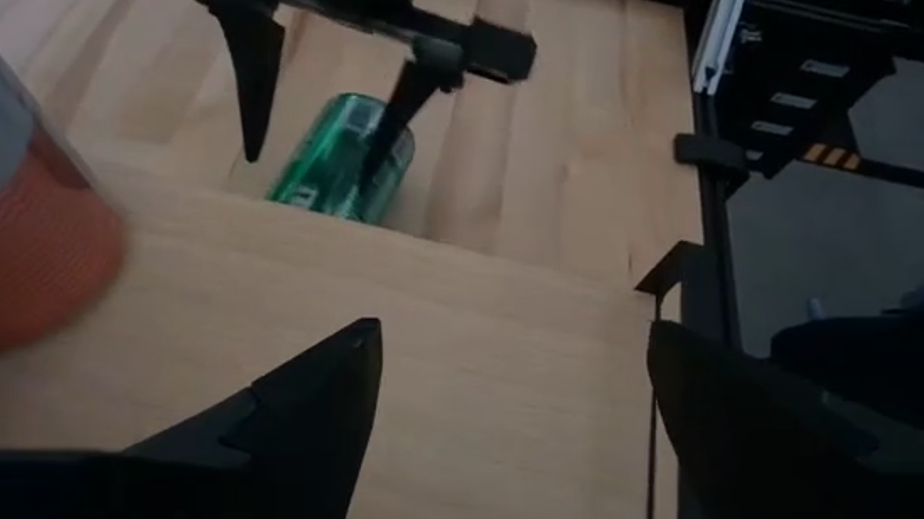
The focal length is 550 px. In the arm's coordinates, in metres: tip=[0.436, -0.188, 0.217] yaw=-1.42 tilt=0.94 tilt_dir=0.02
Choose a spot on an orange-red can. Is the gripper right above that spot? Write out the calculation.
Orange-red can: at (12, 231)
Spot straight below the gripper: (468, 433)
Offset right in the picture ≈ -0.117 m
Offset up in the picture ≈ 0.030 m
Picture right, in the arm's axes = (cos(yaw), sin(yaw)) = (cos(-1.42), sin(-1.42)) = (0.150, -0.989)
Picture up, in the arm's axes = (-sin(yaw), cos(yaw)) = (0.989, 0.150)
Move = offset right × picture right + offset up × picture up = -0.117 × (0.150, -0.989) + 0.030 × (0.989, 0.150) = (0.012, 0.120) m
Target = tip + move = (0.436, -0.188) + (0.012, 0.120) = (0.448, -0.068) m
Length of the move = √(0.012² + 0.120²) = 0.121 m
Lined up (within 0.02 m)? 0.121 ≥ 0.02, so no
